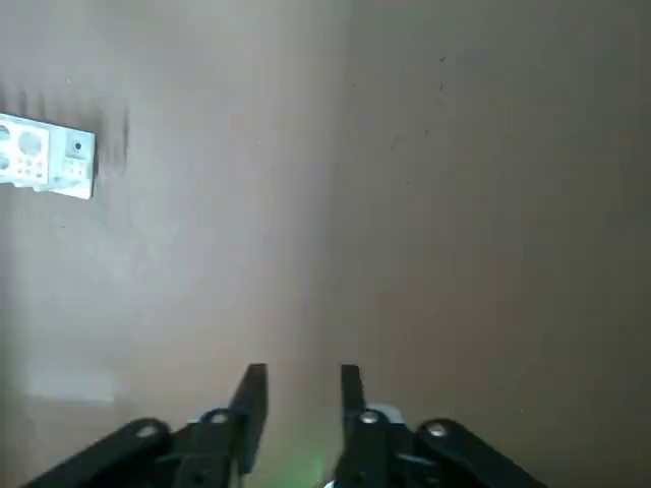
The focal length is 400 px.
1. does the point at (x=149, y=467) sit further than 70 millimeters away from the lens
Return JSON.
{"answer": true}
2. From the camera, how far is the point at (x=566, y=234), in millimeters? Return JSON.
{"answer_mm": 561}
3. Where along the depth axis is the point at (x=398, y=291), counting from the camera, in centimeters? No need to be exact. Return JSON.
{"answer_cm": 60}
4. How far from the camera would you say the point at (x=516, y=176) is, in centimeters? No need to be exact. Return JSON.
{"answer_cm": 55}
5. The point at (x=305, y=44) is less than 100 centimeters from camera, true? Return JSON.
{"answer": true}
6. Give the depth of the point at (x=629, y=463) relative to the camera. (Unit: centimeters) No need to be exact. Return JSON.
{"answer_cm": 63}
